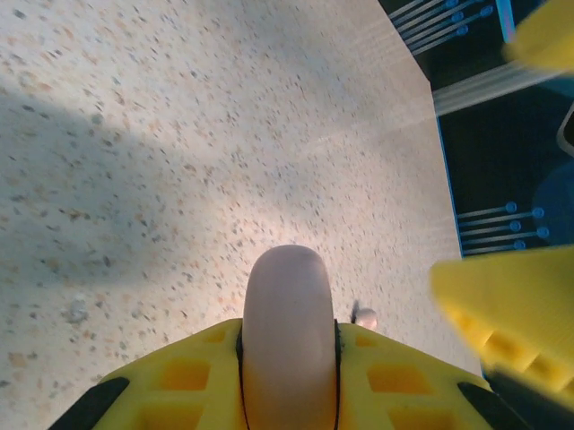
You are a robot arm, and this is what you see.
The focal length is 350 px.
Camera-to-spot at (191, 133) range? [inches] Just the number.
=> 6.6
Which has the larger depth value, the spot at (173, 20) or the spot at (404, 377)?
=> spot at (173, 20)
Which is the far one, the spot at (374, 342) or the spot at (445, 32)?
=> spot at (445, 32)
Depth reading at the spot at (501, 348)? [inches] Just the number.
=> 4.4
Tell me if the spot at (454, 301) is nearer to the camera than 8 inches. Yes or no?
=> Yes.
